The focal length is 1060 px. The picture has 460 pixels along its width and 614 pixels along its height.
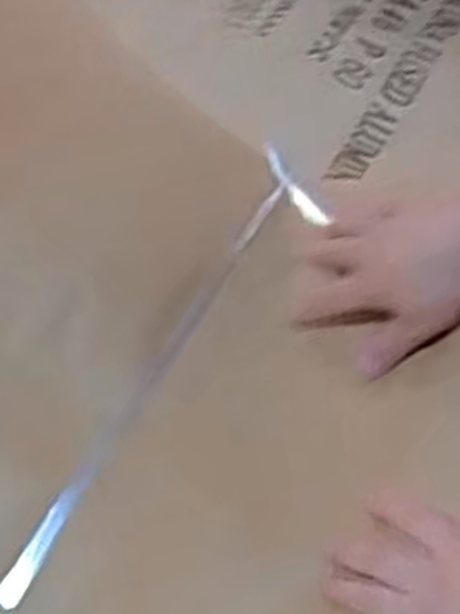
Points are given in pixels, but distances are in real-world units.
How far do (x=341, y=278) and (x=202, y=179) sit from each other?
17.1 cm

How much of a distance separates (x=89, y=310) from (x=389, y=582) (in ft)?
0.974

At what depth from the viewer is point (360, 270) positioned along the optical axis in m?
0.617

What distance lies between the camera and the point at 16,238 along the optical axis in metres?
0.702

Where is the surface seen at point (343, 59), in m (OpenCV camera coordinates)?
(0.090, -0.195, 0.852)

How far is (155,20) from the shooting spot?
0.859m

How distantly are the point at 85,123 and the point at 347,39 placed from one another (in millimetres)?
238

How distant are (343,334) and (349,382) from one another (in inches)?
1.21

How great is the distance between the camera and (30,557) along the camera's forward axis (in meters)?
0.649

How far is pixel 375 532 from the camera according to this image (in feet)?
1.779

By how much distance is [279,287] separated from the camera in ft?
2.267

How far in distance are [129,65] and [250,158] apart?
4.59 inches

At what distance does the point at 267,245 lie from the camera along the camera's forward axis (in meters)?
0.723

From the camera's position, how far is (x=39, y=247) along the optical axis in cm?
70.7

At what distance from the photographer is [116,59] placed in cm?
80.9

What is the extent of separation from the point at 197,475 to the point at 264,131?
0.296 metres

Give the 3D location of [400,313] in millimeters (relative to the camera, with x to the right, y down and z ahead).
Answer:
(95, 4, 589)

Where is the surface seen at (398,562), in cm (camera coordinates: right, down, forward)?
(8.5, 12.8, 52.0)
